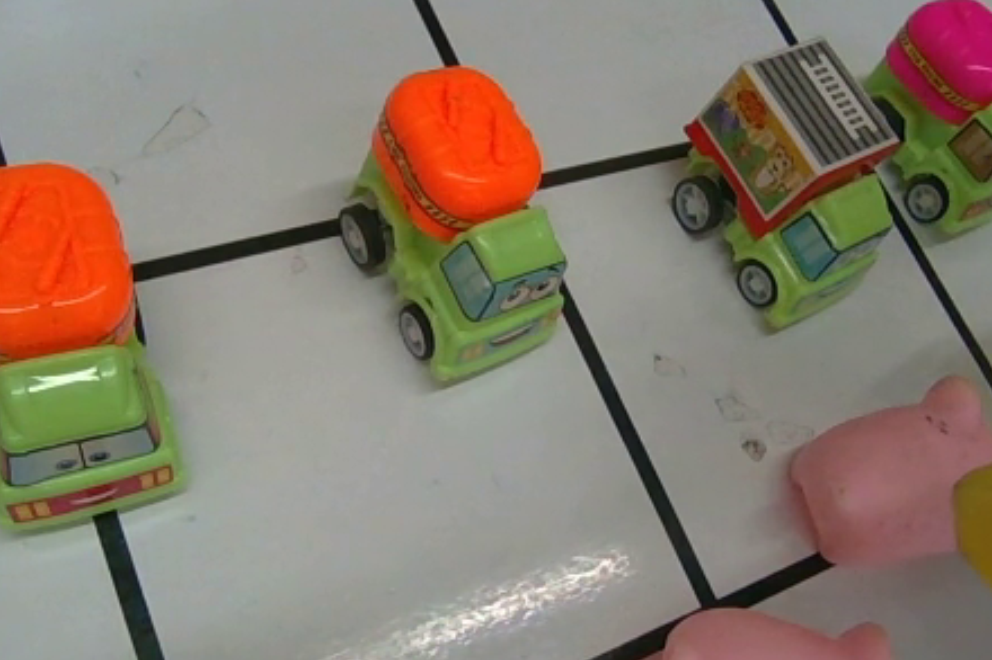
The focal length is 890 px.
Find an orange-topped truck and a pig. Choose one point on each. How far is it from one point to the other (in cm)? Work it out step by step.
Orange-topped truck: at (48, 330), depth ≈ 12.7 cm
Pig: at (873, 480), depth ≈ 16.9 cm
Offset in the image plane ≈ 13.9 cm
Depth offset = 16.9 − 12.7 = 4.2 cm
Straight-line distance = √(offset in the image plane² + depth offset²) = √(13.9² + 4.2²) = 14.5 cm
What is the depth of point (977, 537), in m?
0.133
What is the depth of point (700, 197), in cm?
19.9
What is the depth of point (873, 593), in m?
0.187
